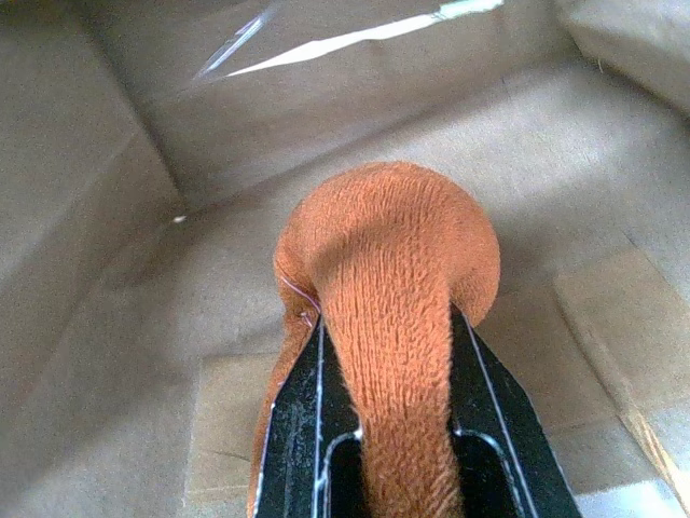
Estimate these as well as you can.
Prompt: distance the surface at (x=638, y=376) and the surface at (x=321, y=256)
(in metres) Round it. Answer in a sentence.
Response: The actual distance between the surface at (x=638, y=376) and the surface at (x=321, y=256) is close to 0.07 metres.

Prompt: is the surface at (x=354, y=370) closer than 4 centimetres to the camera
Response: no

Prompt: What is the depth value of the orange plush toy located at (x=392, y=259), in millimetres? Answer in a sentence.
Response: Measured from the camera, the orange plush toy located at (x=392, y=259) is 72 millimetres away.

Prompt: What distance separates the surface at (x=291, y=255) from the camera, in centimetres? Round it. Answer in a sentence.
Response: From the lens, the surface at (x=291, y=255) is about 10 centimetres away.

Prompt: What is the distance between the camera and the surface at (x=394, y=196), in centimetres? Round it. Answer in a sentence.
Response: The z-distance from the camera to the surface at (x=394, y=196) is 8 centimetres.

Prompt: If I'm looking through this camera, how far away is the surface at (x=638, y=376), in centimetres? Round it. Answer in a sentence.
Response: From where the picture was taken, the surface at (x=638, y=376) is about 9 centimetres away.

